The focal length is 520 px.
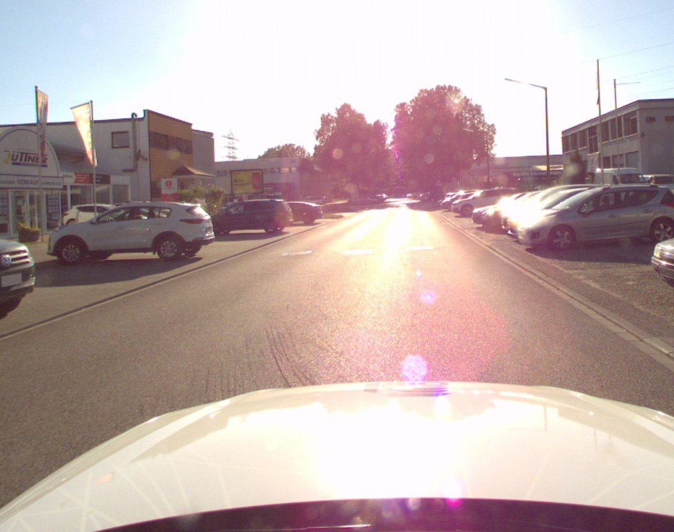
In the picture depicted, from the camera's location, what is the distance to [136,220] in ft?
49.9

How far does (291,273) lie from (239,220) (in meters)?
15.5

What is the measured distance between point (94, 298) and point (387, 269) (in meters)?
5.35

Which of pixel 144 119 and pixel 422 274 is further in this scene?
pixel 144 119

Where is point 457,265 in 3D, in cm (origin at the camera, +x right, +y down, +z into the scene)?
(265, -2, 1105)

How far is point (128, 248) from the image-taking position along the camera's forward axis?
50.0 ft

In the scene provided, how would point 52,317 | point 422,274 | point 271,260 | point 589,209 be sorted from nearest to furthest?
point 52,317 → point 422,274 → point 589,209 → point 271,260

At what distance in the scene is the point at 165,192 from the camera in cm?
3711

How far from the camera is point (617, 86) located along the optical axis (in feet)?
99.4

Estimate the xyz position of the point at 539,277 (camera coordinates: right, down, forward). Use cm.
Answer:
(366, 22, 899)

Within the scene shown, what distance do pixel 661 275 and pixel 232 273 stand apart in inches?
332

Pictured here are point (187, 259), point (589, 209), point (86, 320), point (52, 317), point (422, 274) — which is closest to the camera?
point (86, 320)

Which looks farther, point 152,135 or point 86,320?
point 152,135

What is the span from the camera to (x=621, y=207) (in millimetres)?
11955

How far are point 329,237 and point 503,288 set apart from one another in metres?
13.9

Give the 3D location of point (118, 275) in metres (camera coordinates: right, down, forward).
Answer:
(-4.89, 0.15, 12.65)

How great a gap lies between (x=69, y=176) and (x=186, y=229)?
19939mm

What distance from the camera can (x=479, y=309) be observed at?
6.60 metres

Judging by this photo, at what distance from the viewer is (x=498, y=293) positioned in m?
7.61

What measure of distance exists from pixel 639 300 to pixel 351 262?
6733mm

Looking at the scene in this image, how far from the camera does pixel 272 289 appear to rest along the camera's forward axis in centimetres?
911

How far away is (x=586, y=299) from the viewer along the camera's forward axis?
6.93m
